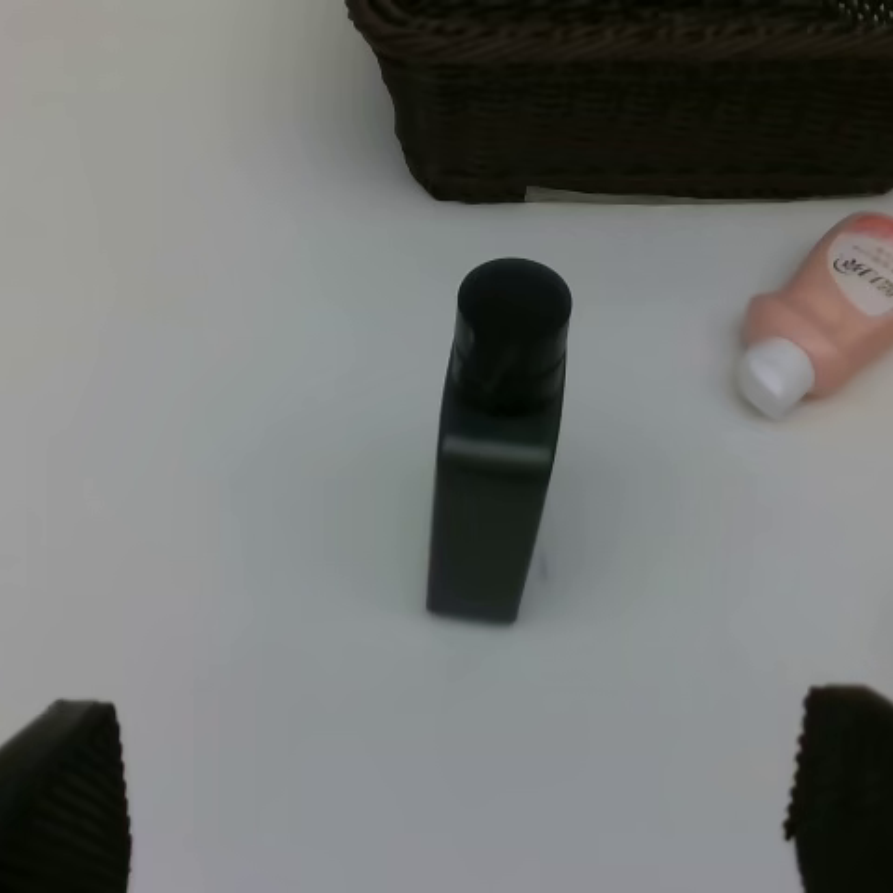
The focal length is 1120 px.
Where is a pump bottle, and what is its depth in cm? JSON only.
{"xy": [499, 449], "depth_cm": 31.6}
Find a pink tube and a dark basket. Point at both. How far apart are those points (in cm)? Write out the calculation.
Pink tube: at (847, 307), depth ≈ 46.2 cm
Dark basket: at (663, 112), depth ≈ 48.3 cm
Gap in the image plane ≈ 11.1 cm
Depth gap = 48.3 - 46.2 = 2.1 cm
Distance = sqrt(gap in the image plane^2 + depth gap^2) = sqrt(11.1^2 + 2.1^2) = 11.3 cm
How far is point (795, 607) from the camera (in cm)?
41.4
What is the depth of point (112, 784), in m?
0.118
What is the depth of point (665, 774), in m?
0.374
